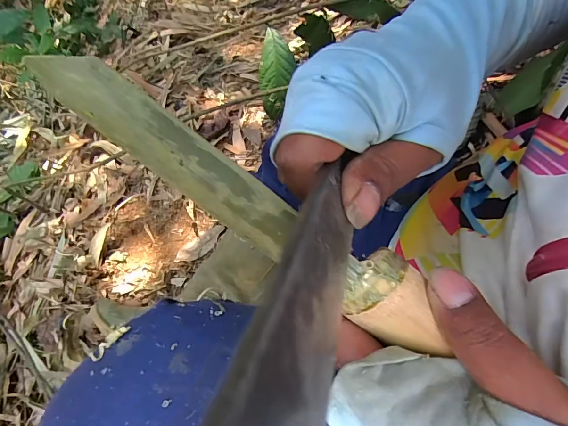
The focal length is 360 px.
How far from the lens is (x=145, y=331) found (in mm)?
171

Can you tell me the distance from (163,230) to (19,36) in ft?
2.468

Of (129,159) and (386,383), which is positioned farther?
(129,159)

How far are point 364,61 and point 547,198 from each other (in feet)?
0.376

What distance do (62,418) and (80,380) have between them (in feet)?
0.051

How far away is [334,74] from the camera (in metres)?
0.150

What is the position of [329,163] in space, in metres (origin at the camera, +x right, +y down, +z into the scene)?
(0.018, -0.021, 0.150)

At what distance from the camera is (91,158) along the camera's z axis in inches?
35.83

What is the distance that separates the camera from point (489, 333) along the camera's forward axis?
0.470 feet

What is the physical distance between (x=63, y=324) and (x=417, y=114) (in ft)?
2.251

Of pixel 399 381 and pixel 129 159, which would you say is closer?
pixel 399 381

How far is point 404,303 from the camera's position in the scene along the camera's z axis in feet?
0.506

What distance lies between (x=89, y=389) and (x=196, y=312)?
57 mm

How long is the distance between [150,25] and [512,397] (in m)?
1.579

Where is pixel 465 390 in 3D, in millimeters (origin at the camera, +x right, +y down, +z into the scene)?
(71, 69, 146)

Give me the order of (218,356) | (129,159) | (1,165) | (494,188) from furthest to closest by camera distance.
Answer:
(1,165)
(129,159)
(494,188)
(218,356)

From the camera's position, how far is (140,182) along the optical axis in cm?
87.3

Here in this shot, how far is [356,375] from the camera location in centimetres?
14.8

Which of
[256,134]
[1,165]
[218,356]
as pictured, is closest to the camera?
[218,356]

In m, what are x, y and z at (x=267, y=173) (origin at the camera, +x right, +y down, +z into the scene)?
(-0.026, -0.061, 0.553)

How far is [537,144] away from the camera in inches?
8.71

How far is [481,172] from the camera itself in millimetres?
263
